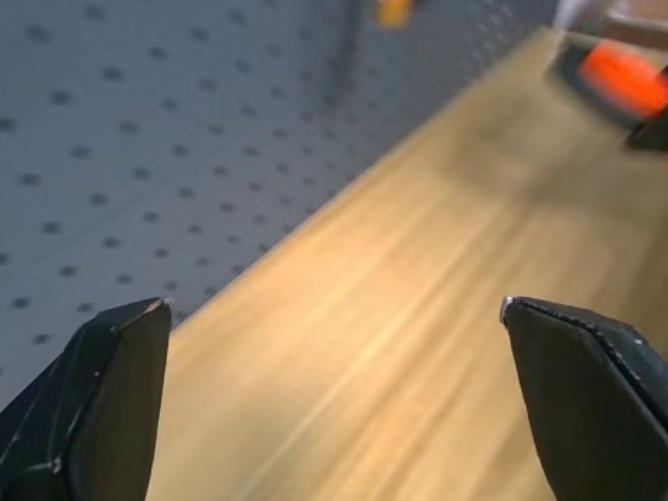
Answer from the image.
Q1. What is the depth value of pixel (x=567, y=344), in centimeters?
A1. ~8.8 cm.

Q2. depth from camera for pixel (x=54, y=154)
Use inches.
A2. ~8.5 in.

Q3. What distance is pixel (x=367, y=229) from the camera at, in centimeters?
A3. ~38.5 cm.

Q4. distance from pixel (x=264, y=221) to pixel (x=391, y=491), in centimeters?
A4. ~17.4 cm.

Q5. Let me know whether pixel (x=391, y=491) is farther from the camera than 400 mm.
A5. No.

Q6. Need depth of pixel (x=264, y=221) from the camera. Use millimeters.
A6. ~349 mm.

